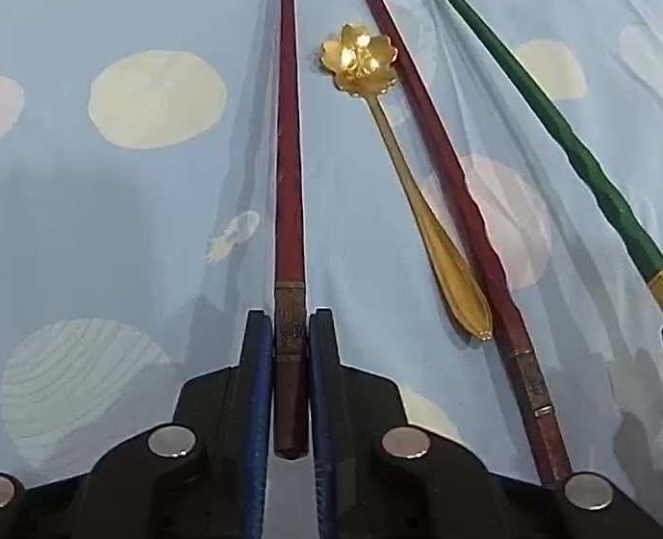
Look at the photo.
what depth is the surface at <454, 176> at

Around 7 in.

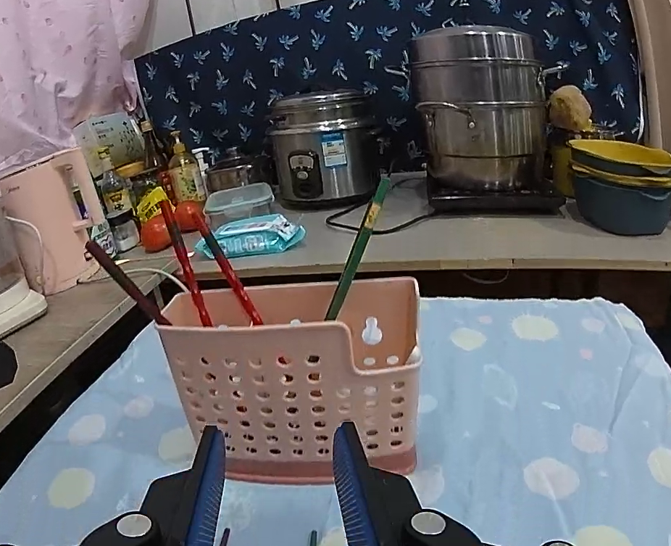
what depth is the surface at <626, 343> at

Around 18 in.

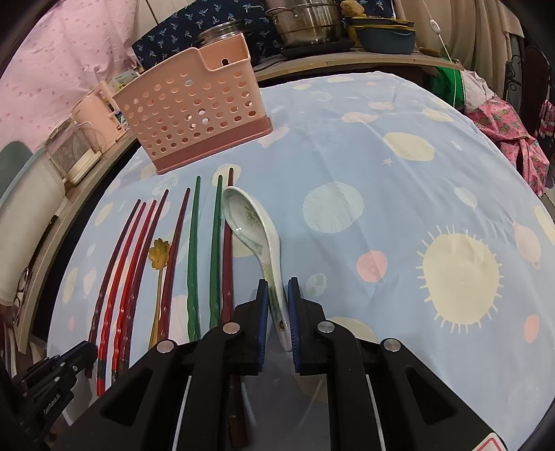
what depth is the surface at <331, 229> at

Around 6 in.

